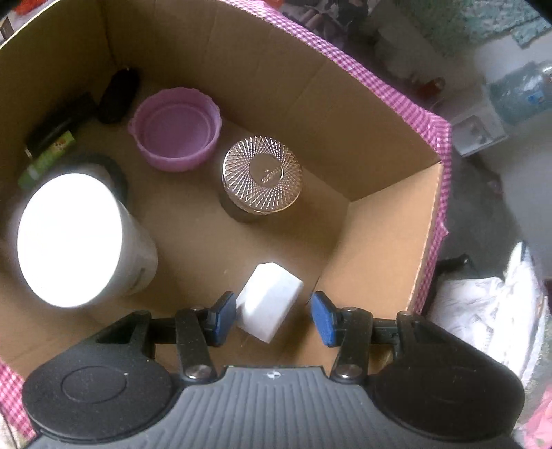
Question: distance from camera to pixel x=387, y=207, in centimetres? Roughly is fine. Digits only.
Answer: 17

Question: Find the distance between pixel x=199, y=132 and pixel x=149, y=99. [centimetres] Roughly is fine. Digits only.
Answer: 5

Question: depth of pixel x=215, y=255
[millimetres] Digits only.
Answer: 181

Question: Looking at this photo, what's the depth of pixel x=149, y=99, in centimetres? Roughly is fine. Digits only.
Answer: 16

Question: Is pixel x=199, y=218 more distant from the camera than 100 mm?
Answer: Yes

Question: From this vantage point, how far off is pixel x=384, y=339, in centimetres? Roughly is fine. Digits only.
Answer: 8

